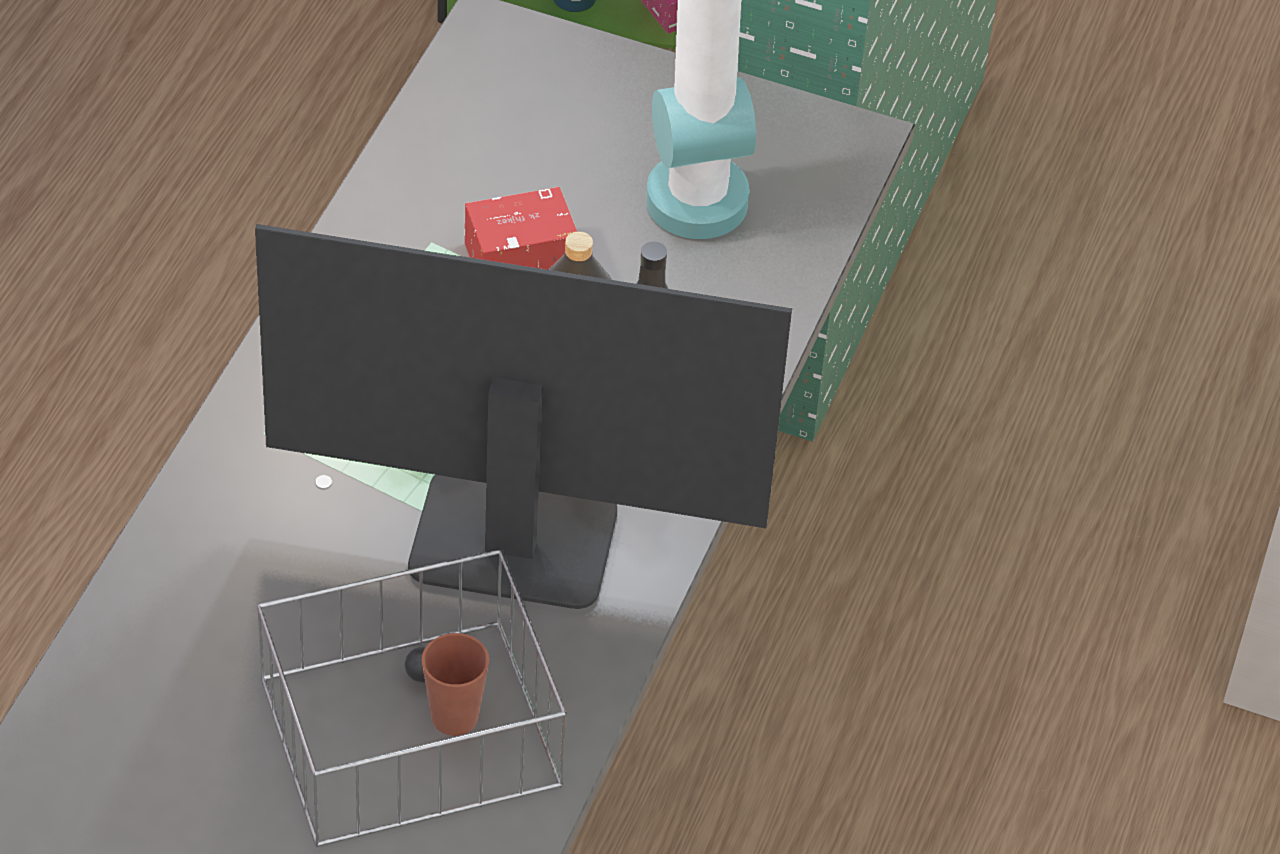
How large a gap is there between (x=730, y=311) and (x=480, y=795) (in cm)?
58.7

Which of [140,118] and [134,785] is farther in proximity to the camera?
[140,118]

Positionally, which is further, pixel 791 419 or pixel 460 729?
pixel 791 419

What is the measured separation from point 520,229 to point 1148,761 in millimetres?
1347

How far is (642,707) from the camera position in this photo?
16.482ft

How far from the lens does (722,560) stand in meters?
5.207

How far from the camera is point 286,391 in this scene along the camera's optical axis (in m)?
3.899

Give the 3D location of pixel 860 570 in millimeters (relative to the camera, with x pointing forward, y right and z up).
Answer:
(5207, 326, -212)

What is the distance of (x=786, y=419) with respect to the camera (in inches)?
210.58

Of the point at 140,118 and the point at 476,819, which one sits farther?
the point at 140,118

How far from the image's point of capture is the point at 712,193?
433.9cm

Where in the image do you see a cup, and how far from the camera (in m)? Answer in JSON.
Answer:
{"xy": [455, 681], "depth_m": 3.859}

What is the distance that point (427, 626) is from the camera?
3.946m

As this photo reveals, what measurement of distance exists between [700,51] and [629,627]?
70.8 centimetres

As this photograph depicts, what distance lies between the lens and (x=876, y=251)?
538.5 cm

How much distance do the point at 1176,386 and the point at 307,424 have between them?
6.429 feet

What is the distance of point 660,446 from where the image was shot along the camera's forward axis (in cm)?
386.0

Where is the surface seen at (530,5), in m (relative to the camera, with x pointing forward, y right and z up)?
(5.971, -0.186, 0.714)
